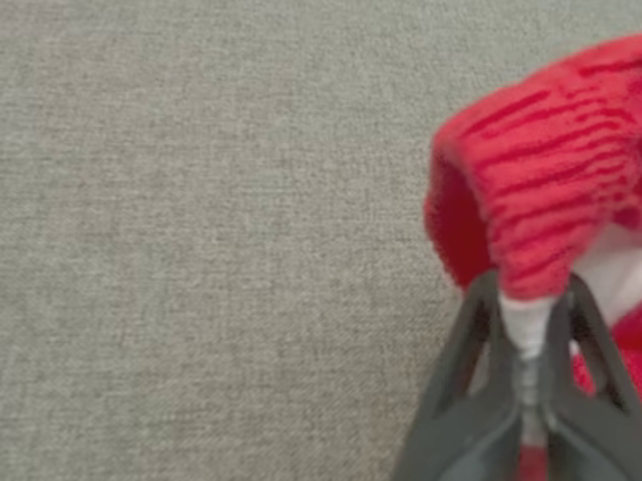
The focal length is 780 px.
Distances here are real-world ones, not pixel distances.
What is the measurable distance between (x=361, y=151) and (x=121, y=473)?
9.7 centimetres

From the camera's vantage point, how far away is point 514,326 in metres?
0.085

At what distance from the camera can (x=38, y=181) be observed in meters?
0.198

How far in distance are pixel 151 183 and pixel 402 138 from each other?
0.062 m

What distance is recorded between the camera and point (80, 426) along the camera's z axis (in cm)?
15.4

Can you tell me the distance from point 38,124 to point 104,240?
0.046 metres

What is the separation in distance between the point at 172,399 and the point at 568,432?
0.098m

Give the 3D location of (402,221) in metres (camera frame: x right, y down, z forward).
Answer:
(0.019, -0.004, 0.188)

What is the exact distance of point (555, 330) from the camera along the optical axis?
0.084 metres

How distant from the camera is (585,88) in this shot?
9.2 centimetres

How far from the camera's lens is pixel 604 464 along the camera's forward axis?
6.8cm

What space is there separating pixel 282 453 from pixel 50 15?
0.164 metres

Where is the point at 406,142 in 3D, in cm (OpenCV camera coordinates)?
(2.3, -2.6, 20.9)

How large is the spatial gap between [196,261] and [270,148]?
4.1 centimetres

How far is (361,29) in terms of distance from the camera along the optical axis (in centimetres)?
25.3

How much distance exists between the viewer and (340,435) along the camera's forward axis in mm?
149

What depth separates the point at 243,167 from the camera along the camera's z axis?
0.664 ft

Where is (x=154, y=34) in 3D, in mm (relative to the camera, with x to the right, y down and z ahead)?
(-46, -60, 247)
